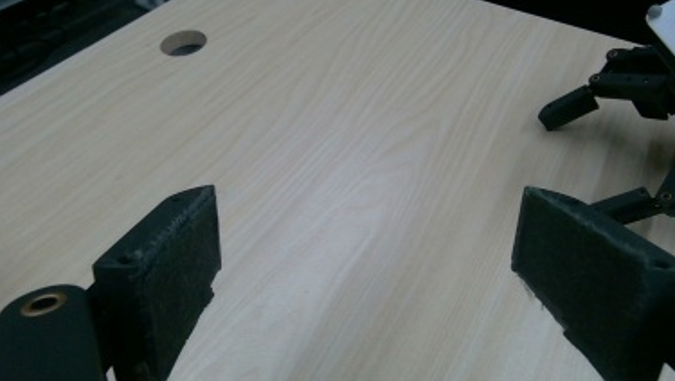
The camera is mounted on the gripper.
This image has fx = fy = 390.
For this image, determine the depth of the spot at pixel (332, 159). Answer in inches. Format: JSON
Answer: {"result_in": 12.4}
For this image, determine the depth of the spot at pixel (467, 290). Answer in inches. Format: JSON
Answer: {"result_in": 9.8}
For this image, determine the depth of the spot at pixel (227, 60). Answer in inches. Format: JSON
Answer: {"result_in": 15.5}
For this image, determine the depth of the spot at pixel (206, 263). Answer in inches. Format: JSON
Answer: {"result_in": 3.5}
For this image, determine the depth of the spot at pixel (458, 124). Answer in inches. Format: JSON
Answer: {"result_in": 13.3}
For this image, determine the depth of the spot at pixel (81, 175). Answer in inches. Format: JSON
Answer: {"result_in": 12.1}
